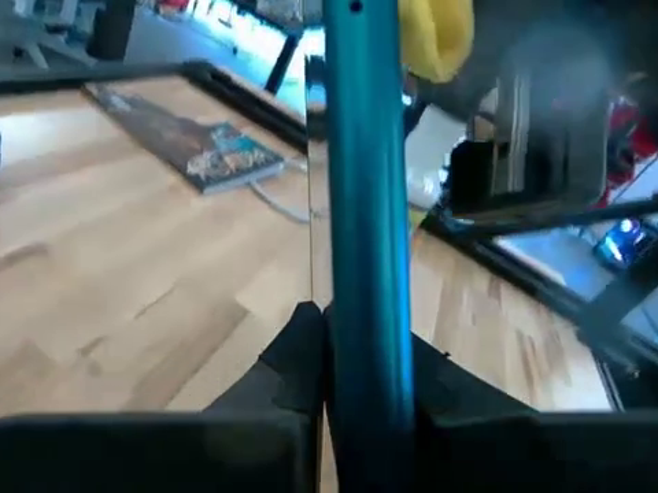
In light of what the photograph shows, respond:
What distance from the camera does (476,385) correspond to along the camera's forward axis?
0.222 feet

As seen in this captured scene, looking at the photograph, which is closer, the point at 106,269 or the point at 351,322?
the point at 351,322

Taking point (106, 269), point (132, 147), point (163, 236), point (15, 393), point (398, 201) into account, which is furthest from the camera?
point (132, 147)

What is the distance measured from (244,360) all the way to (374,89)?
0.963ft

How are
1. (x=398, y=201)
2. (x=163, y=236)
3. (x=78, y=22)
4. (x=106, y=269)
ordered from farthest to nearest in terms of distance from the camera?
(x=78, y=22), (x=163, y=236), (x=106, y=269), (x=398, y=201)

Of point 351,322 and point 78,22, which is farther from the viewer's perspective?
point 78,22

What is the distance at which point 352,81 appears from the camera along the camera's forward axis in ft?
0.20

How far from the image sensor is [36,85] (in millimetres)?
476

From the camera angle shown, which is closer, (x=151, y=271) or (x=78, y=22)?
(x=151, y=271)

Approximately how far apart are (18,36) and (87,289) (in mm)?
2765

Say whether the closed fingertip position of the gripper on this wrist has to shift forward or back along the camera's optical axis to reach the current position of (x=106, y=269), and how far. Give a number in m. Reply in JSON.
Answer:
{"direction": "forward", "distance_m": 0.220}

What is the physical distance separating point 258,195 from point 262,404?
0.50 meters

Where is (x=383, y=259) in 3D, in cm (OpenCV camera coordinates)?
(0.7, 0.2, 6.3)

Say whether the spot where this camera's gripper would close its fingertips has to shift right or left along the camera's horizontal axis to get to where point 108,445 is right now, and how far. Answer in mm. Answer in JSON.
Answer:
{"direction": "left", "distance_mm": 21}

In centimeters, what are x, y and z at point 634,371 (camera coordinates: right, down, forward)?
(45.4, 18.8, 68.3)

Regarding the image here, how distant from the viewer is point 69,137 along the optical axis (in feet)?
1.45

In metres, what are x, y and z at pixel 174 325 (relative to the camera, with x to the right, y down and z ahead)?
(-0.114, 0.058, 0.319)

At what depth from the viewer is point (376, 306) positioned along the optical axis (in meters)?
0.06

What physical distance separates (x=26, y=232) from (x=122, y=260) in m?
0.07

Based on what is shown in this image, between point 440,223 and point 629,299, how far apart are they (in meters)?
0.28

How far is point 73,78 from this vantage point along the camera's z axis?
522mm

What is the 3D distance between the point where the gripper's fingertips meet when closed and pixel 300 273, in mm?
346

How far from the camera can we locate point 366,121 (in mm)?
62

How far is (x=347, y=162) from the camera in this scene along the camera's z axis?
2.45 inches

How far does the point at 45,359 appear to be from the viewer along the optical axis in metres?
0.25

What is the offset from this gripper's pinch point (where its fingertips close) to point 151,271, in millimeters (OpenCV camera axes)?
(-148, 0, 241)

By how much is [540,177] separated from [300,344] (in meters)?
0.12
